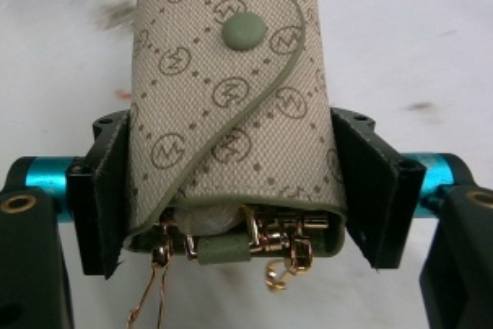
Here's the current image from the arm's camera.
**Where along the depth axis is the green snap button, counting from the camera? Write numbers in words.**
Nine centimetres

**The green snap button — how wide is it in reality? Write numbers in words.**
One centimetre

